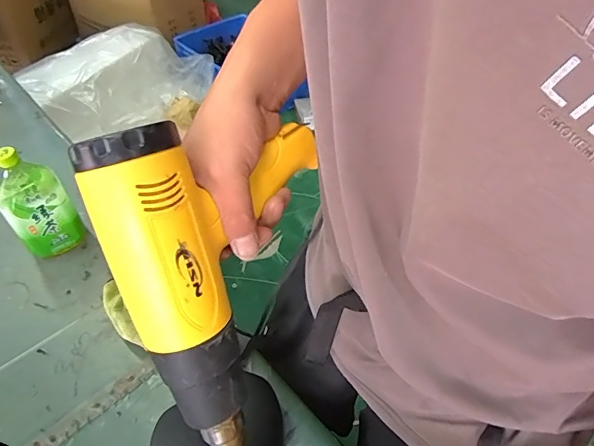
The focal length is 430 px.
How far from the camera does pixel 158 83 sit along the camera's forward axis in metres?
1.938

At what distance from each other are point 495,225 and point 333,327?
292mm

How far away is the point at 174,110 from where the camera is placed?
5.090 feet

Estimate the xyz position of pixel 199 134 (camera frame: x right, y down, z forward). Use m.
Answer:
(-0.071, -0.064, 0.310)

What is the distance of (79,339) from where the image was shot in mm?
651

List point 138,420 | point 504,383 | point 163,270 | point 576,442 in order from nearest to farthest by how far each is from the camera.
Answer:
point 163,270, point 504,383, point 576,442, point 138,420

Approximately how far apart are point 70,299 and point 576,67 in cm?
74.7

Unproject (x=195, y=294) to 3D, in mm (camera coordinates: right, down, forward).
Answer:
(-69, 48, 288)

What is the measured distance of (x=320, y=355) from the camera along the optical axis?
1.595ft

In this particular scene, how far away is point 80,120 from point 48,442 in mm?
1433

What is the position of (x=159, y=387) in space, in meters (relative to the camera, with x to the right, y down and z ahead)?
(-0.196, 0.233, 0.604)

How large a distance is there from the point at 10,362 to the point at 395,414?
56.2cm

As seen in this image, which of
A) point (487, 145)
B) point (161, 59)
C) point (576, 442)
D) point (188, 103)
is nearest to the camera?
point (487, 145)

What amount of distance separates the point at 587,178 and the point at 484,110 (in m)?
0.041

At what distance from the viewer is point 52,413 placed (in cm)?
58.2

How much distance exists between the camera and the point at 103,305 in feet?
2.233

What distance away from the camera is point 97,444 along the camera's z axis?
558 millimetres

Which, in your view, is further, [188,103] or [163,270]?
[188,103]

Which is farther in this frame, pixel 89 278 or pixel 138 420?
pixel 89 278

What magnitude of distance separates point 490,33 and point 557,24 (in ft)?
0.066

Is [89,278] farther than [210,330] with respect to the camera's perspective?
Yes

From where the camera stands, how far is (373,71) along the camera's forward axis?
0.696 ft

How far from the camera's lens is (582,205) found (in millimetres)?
156
